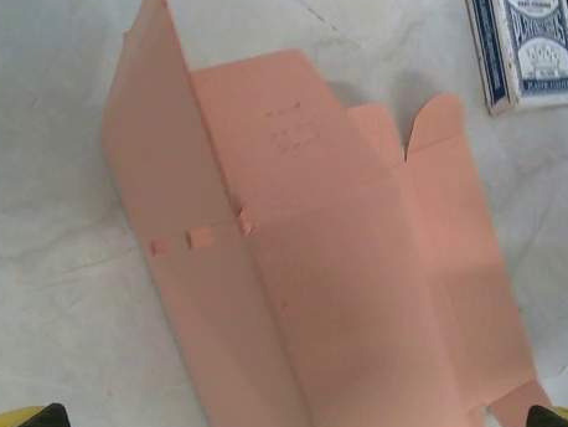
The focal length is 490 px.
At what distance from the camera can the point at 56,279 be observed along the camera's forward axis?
6.88 inches

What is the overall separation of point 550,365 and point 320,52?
229 mm

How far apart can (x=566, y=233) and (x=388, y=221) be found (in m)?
0.251

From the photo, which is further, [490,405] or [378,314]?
[490,405]

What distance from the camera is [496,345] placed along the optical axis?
0.879 feet

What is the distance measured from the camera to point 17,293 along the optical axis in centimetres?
16.9

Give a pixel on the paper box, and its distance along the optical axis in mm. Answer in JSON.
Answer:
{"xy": [325, 322], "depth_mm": 103}

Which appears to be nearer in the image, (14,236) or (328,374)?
(328,374)

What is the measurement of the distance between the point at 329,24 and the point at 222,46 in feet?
0.193

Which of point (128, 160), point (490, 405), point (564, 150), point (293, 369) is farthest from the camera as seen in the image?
point (564, 150)

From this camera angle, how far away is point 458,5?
0.286 m

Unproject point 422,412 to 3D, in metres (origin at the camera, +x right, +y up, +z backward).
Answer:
(0.032, -0.047, -0.110)

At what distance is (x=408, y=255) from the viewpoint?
114 millimetres

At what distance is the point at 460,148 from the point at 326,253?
7.65 inches

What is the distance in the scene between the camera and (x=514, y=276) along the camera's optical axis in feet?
0.926

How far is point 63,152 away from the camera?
182 mm

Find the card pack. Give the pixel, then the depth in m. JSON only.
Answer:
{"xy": [523, 31], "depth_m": 0.280}

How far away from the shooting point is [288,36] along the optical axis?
0.231 metres

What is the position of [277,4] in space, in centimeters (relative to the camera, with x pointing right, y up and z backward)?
(-0.3, 9.6, -23.1)
